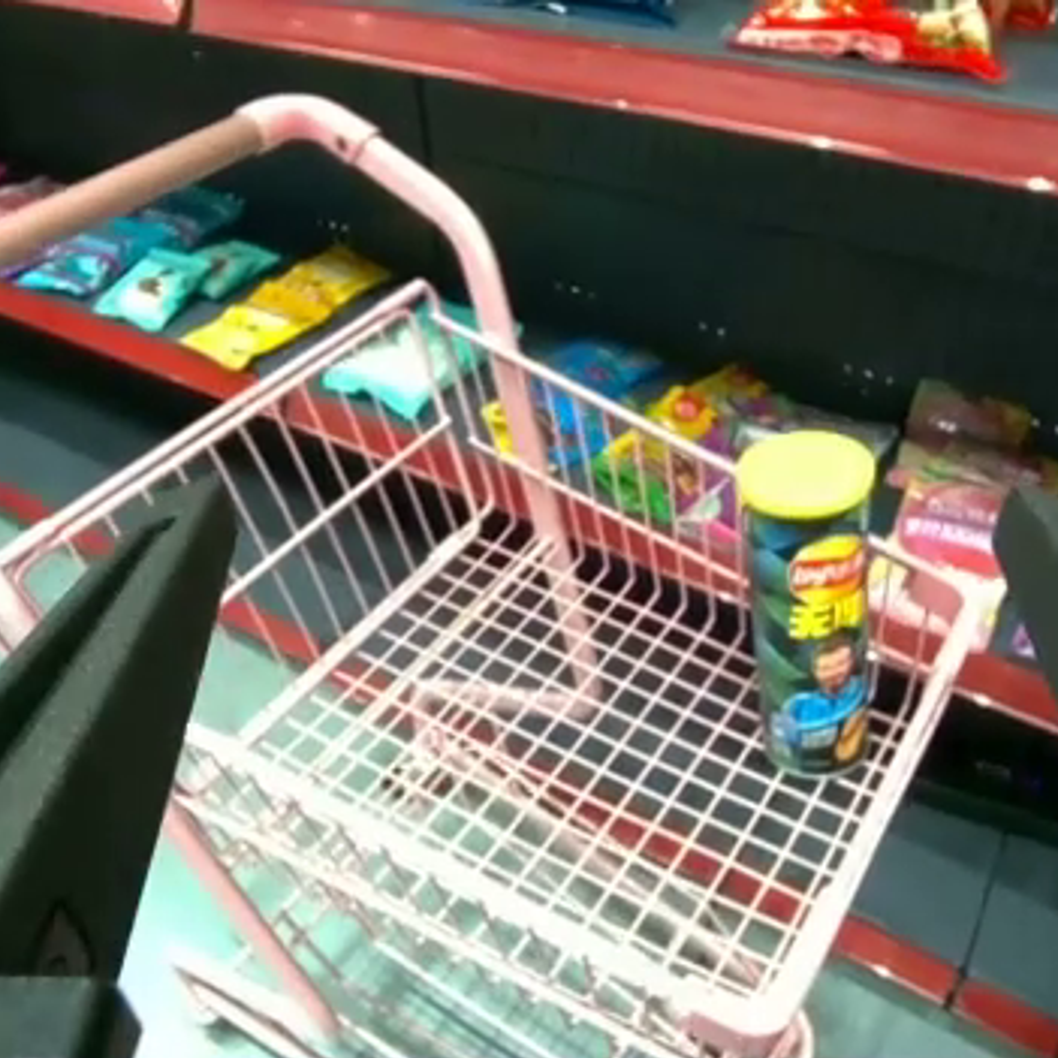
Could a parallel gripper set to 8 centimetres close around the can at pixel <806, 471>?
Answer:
Yes
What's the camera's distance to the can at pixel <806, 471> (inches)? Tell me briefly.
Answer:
The z-distance from the camera to the can at pixel <806, 471> is 19 inches.
